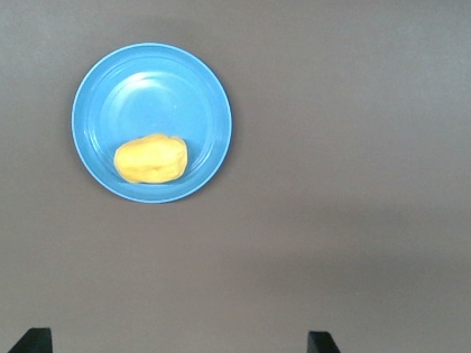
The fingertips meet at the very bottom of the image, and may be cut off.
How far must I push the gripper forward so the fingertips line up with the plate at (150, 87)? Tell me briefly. About 40.4 centimetres.
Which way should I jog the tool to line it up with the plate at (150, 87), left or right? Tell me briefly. Looks like left.
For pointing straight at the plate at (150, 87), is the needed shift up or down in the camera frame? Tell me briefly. Up, in the image.
